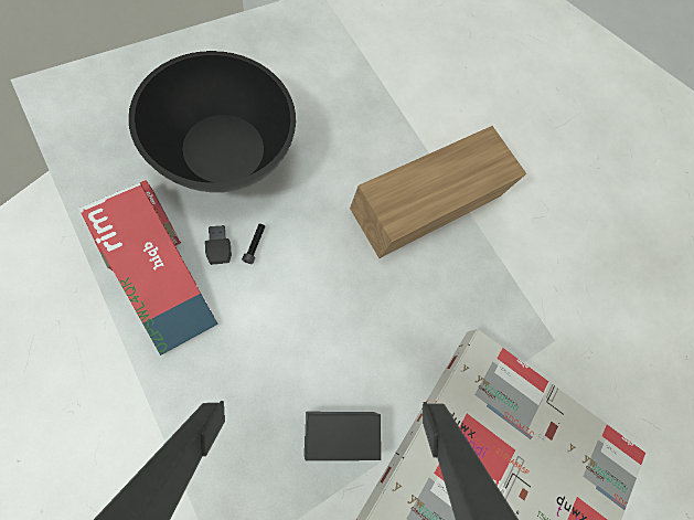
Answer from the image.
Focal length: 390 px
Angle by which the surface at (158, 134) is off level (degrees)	60
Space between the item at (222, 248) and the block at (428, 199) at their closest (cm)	10.1
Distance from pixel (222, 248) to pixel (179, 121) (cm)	11.3
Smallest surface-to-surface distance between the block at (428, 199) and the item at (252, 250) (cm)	7.2
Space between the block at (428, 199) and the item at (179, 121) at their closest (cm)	5.7
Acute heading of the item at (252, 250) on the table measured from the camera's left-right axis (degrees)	73
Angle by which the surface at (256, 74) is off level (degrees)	75
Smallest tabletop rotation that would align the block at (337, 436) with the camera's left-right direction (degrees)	1
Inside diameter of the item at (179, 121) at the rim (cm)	10.9
